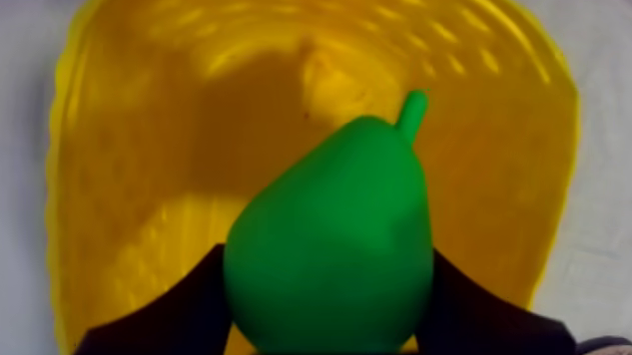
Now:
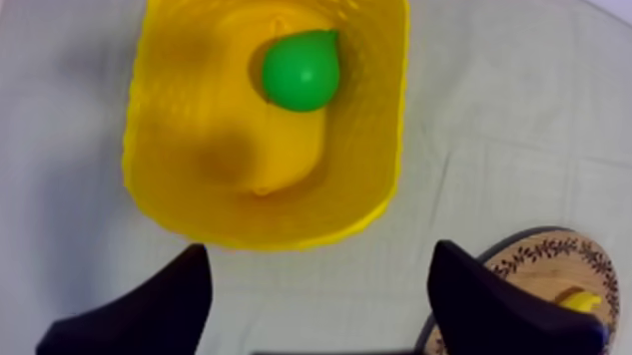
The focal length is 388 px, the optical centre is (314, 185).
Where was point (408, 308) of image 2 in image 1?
out of view
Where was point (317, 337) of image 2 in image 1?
out of view
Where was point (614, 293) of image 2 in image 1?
out of view
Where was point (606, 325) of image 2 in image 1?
out of view
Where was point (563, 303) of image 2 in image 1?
out of view
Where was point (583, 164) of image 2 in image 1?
out of view
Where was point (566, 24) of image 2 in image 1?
out of view
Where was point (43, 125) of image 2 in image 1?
out of view
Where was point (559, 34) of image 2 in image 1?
out of view
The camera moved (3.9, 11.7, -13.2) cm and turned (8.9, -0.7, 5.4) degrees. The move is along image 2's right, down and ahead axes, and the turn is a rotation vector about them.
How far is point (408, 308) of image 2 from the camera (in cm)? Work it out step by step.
Same point in image 1: out of view, so can't triangulate
Depth by eye ≈ 38.7 cm
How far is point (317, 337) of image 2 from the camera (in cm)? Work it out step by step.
Same point in image 1: out of view, so can't triangulate
Depth by eye ≈ 37.9 cm
